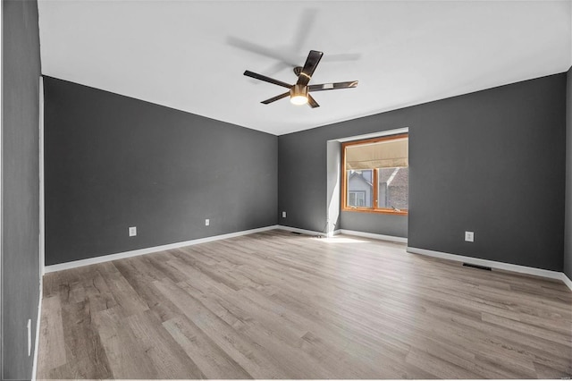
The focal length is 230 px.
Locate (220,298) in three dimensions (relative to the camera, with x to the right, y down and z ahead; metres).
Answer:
(-0.62, 1.01, 2.14)

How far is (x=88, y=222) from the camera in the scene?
9.85 ft

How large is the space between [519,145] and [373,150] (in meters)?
2.16

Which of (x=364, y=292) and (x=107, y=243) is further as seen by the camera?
(x=107, y=243)

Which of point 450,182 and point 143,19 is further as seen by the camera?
point 450,182

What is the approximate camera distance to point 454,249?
3.32m

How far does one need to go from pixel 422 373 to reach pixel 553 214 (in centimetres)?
286

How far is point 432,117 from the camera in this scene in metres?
3.54

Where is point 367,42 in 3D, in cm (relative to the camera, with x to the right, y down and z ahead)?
(76, -138, 212)

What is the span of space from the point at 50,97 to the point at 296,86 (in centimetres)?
297

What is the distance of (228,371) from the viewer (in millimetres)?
1310

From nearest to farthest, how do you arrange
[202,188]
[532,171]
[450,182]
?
1. [532,171]
2. [450,182]
3. [202,188]

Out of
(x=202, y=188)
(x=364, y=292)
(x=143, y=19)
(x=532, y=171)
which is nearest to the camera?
(x=143, y=19)

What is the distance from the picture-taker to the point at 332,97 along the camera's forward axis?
11.1ft

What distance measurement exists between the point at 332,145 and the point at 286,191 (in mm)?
1562

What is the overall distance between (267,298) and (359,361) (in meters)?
0.98

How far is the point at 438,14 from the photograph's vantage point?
1784mm

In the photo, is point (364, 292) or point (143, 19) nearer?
point (143, 19)

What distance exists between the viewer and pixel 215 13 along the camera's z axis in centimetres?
178

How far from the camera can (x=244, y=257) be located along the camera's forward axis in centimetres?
338

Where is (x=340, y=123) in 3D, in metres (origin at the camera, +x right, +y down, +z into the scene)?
(1.10, -1.36, 4.64)

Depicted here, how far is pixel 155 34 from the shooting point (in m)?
2.01

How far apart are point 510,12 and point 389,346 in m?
2.63
